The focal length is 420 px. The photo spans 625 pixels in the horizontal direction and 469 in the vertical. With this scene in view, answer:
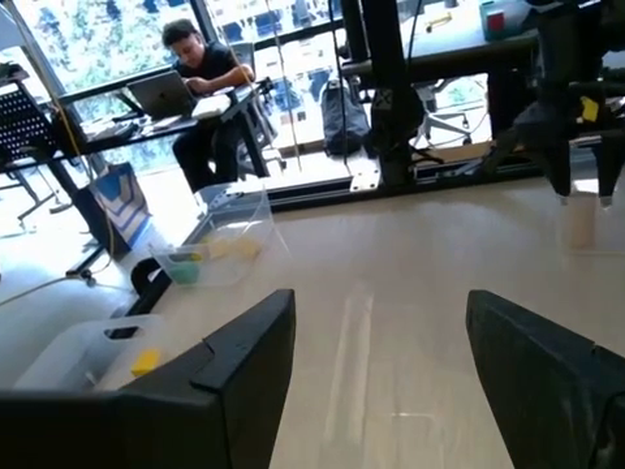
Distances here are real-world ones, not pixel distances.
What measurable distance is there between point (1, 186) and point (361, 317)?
14.751 feet

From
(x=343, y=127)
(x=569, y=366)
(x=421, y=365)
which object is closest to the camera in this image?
(x=569, y=366)

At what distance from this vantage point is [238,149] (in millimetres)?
2515

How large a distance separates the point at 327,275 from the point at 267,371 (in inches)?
20.25

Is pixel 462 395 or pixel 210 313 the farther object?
pixel 210 313

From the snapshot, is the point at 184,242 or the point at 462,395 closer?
the point at 462,395

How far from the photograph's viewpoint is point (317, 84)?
11.115 ft

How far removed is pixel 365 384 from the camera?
1.377ft

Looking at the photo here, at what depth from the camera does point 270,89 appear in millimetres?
2722

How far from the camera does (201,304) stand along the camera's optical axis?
621 millimetres

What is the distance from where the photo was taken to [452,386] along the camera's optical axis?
389mm

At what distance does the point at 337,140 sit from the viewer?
3.128 metres

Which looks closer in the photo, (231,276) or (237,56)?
(231,276)

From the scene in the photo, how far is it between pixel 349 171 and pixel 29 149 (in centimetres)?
211.2

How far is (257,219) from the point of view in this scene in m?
0.701

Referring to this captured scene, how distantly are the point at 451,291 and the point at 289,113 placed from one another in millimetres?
2958

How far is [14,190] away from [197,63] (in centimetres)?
243.9

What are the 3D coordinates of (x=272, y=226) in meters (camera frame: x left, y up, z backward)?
(0.069, 0.015, -0.744)

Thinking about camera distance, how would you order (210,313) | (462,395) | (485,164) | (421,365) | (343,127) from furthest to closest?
(343,127)
(485,164)
(210,313)
(421,365)
(462,395)

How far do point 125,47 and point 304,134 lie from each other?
1537 millimetres

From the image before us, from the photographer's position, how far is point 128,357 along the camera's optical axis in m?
0.529

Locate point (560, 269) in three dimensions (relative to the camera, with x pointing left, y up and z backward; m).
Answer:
(-0.289, -0.040, -0.474)

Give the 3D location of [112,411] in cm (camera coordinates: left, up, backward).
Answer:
(1.8, -1.6, -3.8)
